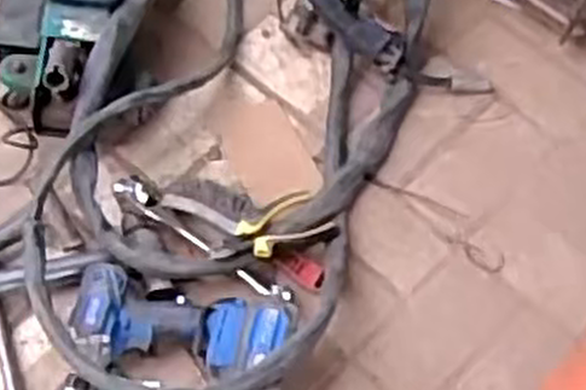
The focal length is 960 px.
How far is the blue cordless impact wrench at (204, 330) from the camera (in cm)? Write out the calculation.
Edges: (77, 293), (286, 341)
Real span parallel to the image plane ≈ 23.1 cm
Apparent span = √((286 - 77)² + (341 - 293)²) = 214 px
Depth = focal length × real span / apparent span = 960 × 23.1 / 214 = 103.6 cm
